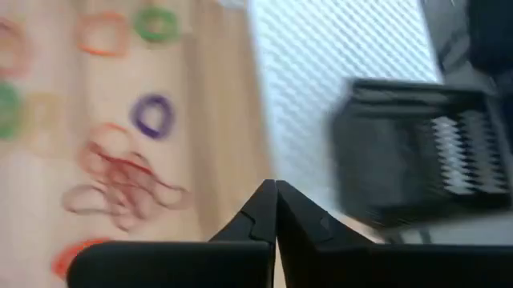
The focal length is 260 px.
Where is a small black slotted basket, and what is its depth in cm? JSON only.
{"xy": [422, 174], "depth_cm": 24.6}
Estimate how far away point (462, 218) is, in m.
0.211
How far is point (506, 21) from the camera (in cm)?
170.5
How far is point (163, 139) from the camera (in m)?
0.322
